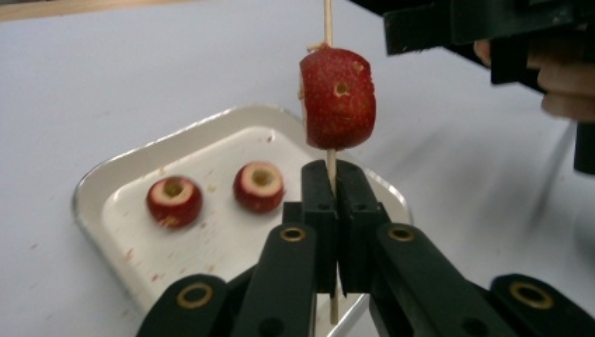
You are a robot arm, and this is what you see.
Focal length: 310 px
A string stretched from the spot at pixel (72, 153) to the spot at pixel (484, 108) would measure 15 inches.
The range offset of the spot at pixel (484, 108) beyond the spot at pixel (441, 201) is 4 inches.
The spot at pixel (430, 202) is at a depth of 9 inches.
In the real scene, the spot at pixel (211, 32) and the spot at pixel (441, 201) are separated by 12 inches, point to point.
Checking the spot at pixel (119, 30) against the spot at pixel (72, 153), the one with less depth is the spot at pixel (72, 153).
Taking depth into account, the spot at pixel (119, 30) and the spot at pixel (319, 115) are 13 inches apart.
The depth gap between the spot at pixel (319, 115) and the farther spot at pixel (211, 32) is 10 inches.
